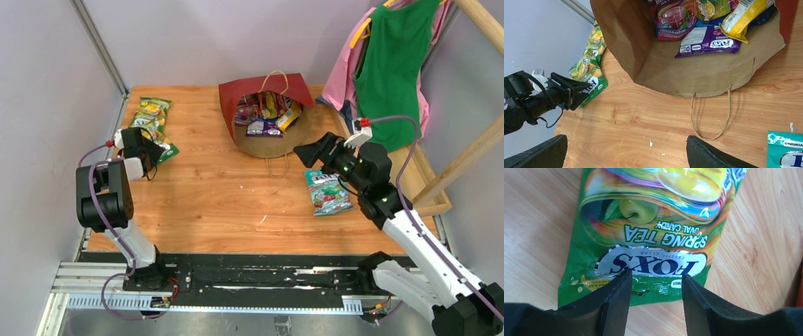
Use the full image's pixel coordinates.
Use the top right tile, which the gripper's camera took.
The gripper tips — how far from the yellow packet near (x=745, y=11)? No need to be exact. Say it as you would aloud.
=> Thirty-three centimetres.
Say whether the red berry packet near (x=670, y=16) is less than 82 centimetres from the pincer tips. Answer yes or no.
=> Yes.
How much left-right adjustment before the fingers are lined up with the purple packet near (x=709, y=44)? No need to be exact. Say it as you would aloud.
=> Sixteen centimetres right.
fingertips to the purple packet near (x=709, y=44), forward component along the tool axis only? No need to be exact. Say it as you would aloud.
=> Twenty-nine centimetres.
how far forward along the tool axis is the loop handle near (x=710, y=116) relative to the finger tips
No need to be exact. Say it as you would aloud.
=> Sixteen centimetres.
